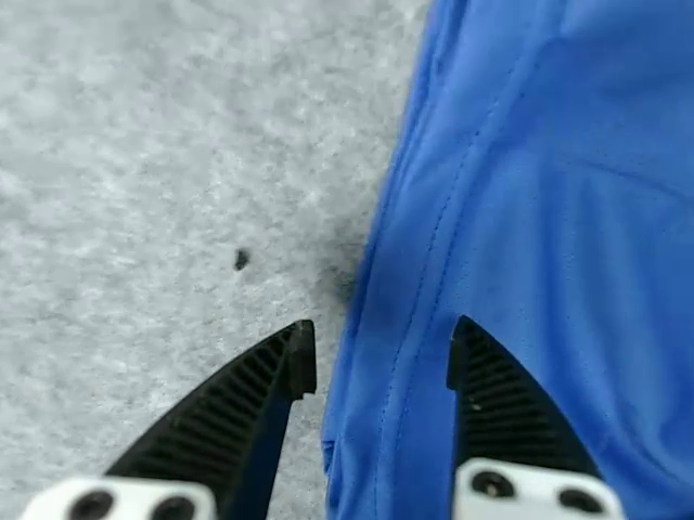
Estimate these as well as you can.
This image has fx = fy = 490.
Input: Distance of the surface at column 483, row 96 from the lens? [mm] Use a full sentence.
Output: The camera is separated from the surface at column 483, row 96 by 108 mm.
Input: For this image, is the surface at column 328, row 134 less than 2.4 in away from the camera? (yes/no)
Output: No
